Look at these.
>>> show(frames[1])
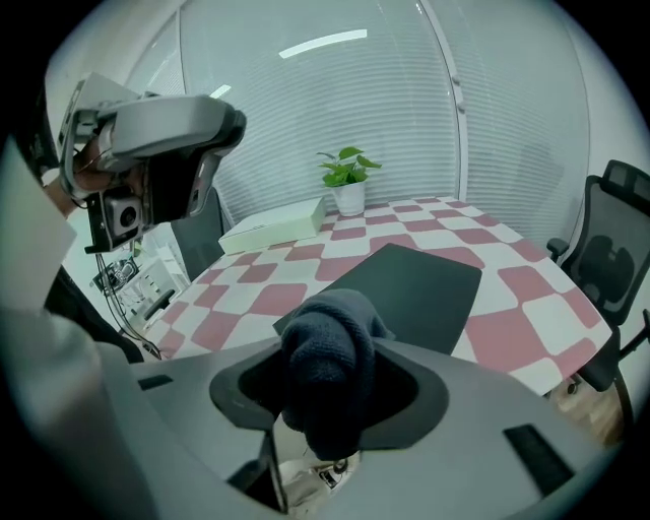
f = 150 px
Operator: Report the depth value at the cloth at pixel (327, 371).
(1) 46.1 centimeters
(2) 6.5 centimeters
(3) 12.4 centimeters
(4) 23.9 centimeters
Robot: 2
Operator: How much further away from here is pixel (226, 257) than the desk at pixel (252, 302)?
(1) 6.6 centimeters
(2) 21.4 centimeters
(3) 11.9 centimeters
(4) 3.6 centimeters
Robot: 2
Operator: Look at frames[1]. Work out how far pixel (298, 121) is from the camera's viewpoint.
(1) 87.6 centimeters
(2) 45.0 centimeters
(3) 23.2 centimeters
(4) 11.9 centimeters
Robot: 2
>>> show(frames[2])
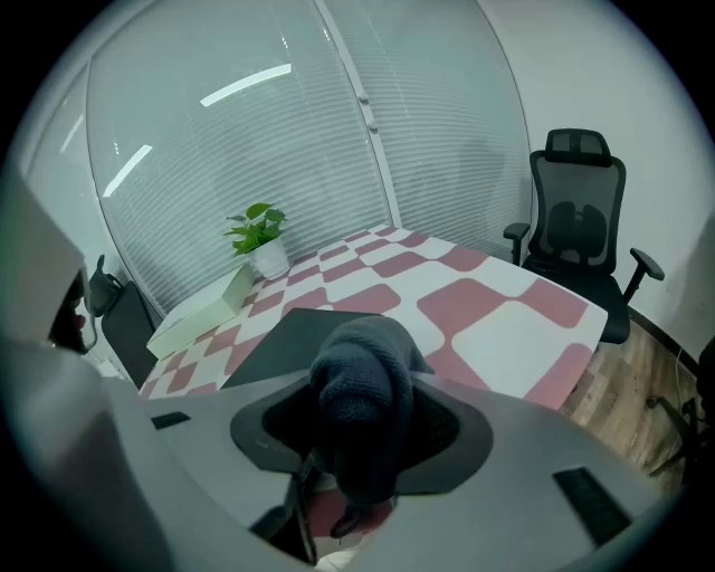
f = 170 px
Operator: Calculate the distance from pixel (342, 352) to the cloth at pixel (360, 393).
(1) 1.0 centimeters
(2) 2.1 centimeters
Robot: 2
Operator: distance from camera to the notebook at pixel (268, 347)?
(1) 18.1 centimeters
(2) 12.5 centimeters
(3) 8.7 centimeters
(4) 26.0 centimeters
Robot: 1
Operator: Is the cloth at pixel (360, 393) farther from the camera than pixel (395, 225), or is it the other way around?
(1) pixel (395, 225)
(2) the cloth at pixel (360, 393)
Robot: 1
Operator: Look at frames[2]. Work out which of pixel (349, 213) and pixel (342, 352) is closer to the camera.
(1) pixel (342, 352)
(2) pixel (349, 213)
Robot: 1
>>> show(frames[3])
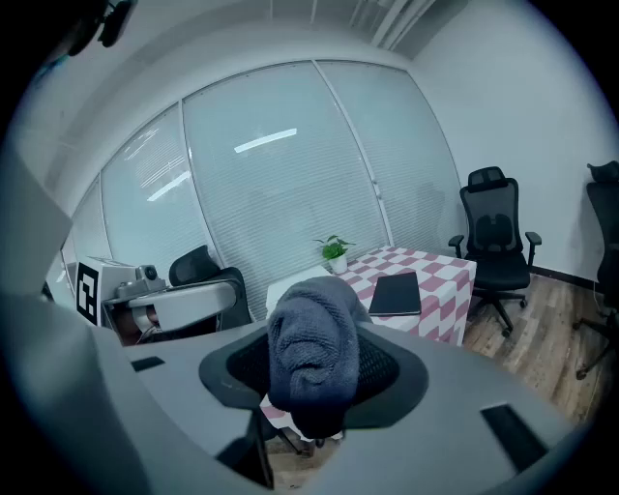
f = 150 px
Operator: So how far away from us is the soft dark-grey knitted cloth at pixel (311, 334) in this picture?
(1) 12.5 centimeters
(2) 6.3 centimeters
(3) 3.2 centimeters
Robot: 2
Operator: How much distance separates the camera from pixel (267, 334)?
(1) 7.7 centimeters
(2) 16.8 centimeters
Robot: 1
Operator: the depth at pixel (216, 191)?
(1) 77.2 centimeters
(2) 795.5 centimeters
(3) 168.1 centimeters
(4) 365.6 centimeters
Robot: 1
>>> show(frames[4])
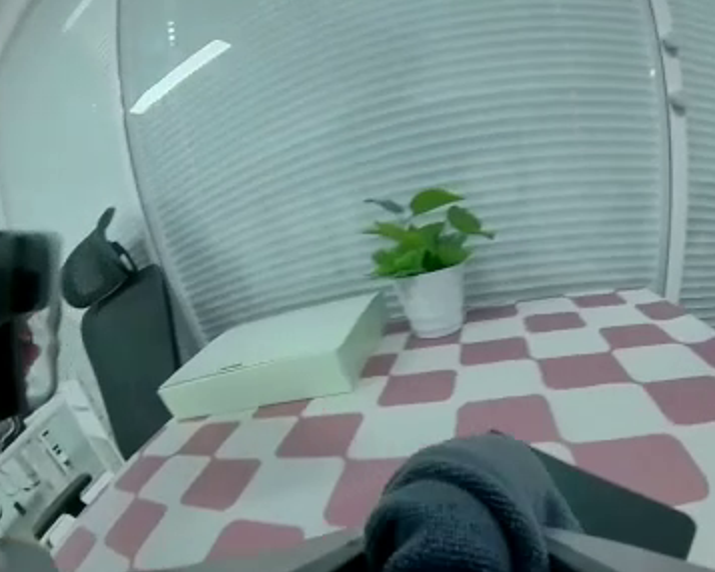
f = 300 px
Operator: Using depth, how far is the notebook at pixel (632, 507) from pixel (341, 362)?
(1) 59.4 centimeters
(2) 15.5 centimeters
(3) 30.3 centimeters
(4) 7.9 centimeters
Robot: 3
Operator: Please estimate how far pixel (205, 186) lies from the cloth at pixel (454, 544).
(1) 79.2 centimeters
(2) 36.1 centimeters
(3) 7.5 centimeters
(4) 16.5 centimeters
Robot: 1
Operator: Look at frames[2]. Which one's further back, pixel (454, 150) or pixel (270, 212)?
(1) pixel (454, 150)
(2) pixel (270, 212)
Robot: 1
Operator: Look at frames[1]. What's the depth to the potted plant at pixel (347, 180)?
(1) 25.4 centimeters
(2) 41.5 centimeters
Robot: 2
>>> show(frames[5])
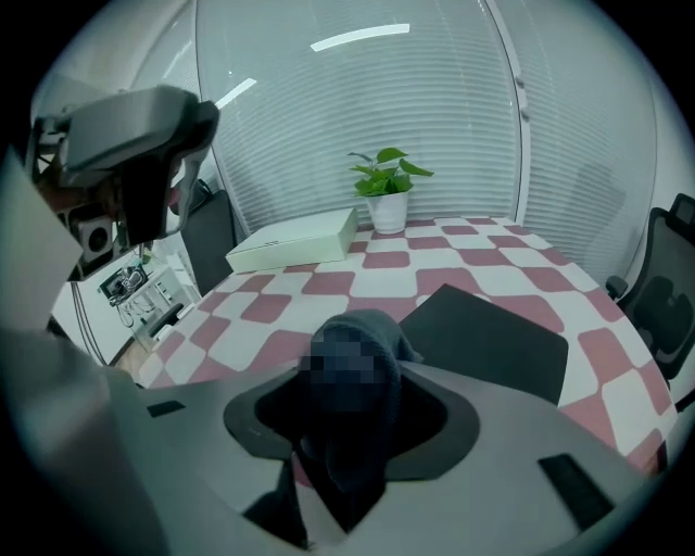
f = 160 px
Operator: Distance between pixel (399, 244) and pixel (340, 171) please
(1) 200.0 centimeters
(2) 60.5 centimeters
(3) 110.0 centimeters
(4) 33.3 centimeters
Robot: 4
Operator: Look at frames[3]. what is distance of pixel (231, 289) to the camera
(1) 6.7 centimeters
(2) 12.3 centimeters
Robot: 2
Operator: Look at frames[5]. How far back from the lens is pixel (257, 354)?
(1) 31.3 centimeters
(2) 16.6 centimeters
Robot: 2
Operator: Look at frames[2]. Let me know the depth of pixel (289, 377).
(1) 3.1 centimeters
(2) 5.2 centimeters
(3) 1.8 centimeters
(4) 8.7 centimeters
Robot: 4
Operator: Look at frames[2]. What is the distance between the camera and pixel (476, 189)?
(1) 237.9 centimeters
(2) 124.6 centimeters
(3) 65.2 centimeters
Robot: 3
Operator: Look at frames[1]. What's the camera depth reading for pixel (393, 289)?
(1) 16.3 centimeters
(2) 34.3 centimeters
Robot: 1
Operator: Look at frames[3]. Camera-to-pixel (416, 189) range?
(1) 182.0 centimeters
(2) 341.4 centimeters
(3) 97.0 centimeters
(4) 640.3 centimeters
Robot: 3
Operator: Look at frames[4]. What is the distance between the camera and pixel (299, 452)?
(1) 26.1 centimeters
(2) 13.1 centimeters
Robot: 1
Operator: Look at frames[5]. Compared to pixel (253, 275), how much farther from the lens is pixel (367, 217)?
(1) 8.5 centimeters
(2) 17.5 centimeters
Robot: 2
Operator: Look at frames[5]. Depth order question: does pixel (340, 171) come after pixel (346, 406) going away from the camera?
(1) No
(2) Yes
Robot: 2
